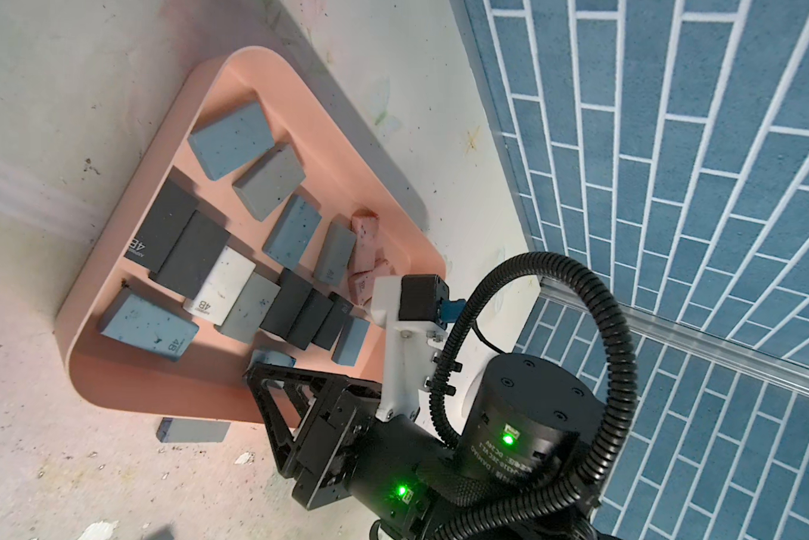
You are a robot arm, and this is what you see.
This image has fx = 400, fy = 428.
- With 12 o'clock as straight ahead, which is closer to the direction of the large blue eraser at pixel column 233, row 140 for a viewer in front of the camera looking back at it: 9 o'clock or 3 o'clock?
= 3 o'clock
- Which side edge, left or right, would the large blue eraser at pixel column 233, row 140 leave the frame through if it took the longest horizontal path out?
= right
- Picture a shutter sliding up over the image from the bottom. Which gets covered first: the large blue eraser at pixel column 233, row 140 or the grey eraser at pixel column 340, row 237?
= the grey eraser
